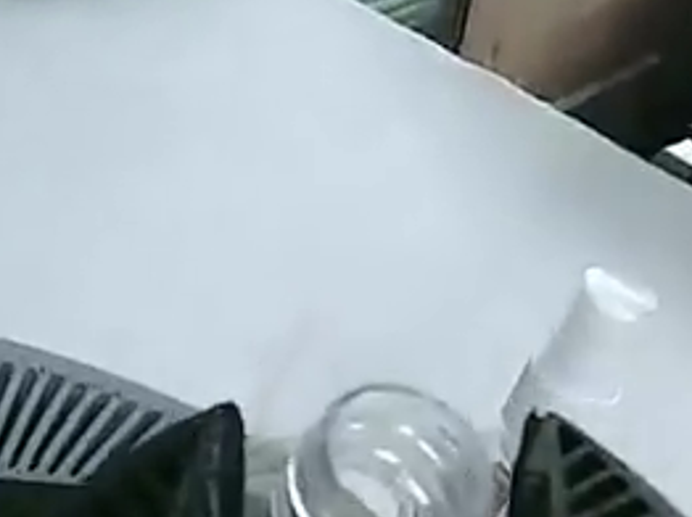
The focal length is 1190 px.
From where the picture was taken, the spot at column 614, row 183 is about 0.56 m away.
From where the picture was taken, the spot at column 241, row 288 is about 0.45 m away.
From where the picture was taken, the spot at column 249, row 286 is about 0.45 m away.
